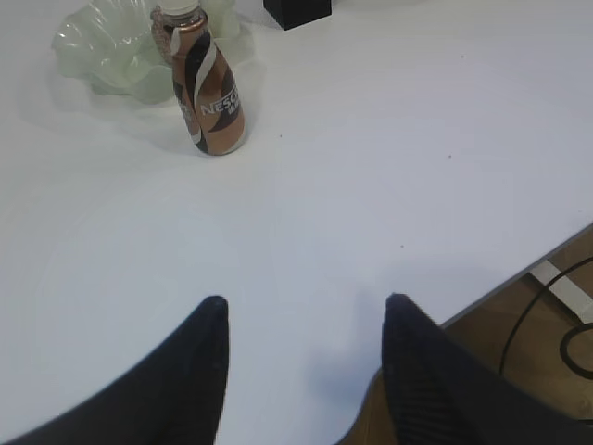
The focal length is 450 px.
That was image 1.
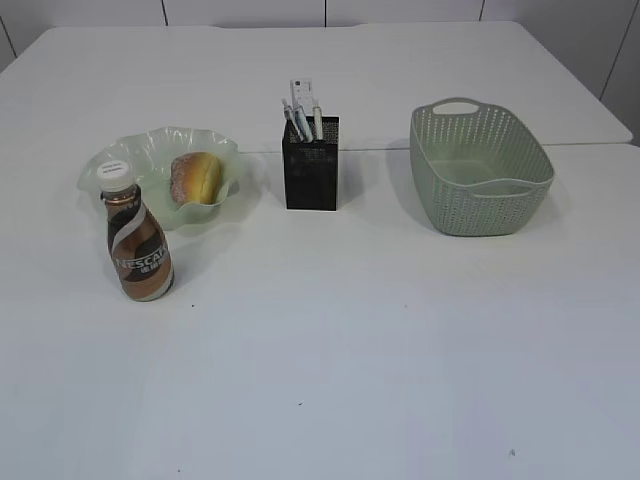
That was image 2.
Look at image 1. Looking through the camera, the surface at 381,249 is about 39.2 centimetres away.
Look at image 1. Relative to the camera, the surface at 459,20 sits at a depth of 58.7 centimetres.
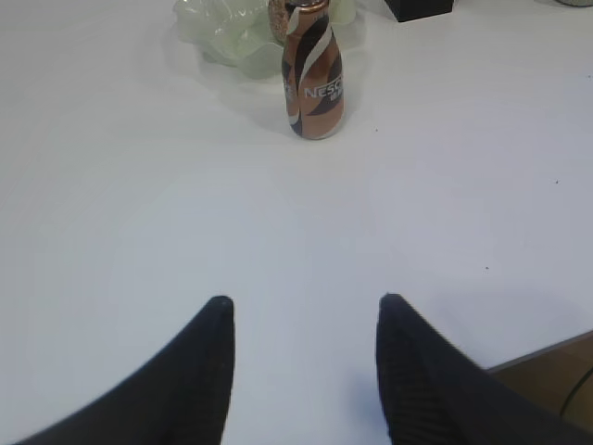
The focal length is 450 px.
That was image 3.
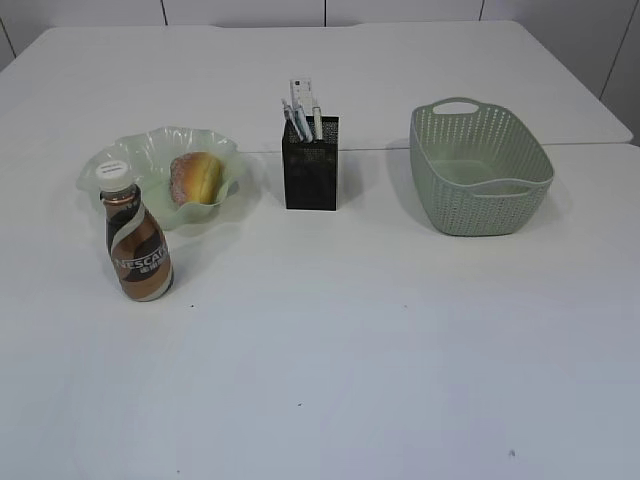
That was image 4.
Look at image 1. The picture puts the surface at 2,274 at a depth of 40.7 centimetres.
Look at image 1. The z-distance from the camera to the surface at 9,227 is 43.8 centimetres.
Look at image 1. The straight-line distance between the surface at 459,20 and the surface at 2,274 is 58.2 centimetres.
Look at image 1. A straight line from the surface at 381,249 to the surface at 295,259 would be 7.5 centimetres long.
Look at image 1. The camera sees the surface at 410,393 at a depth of 9.5 centimetres.
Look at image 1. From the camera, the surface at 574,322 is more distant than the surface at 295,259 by 70.5 centimetres.
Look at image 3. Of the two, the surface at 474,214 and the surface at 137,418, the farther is the surface at 474,214.
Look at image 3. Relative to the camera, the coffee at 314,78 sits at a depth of 41.1 centimetres.
